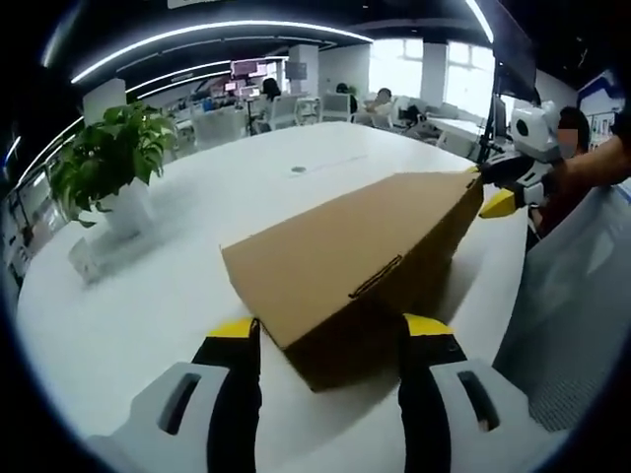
Query: The spot at (445, 161) and the spot at (211, 94): which one is nearer to the camera?
Result: spot at (445, 161)
Query: What distance is the spot at (439, 167) from the camera at? (in mm) Number only.
Result: 638
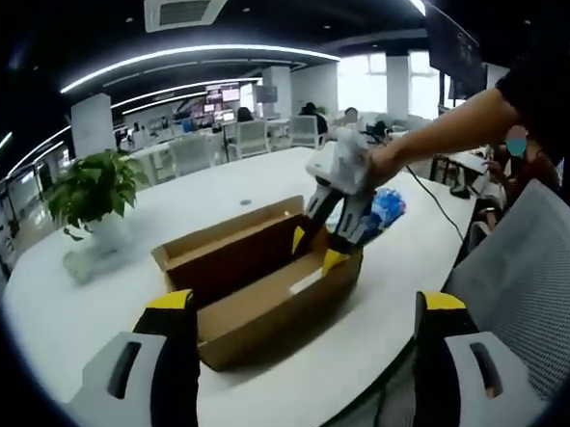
Query: The spot at (371, 174) and the spot at (302, 139): which one is nearer to the camera?
Result: spot at (371, 174)
Query: What distance is the spot at (230, 307) from the camera at? (in mm) Number only.
Result: 320
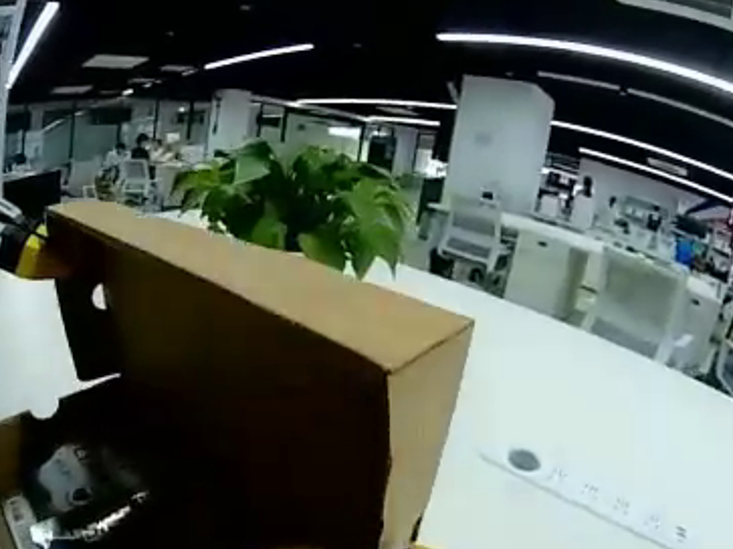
Query: The spot at (45, 178) and the spot at (61, 85): which one is nearer to the camera?
Result: spot at (45, 178)
Query: What distance is the spot at (255, 105) from the camera at? (in mm) Number only.
Result: 6062
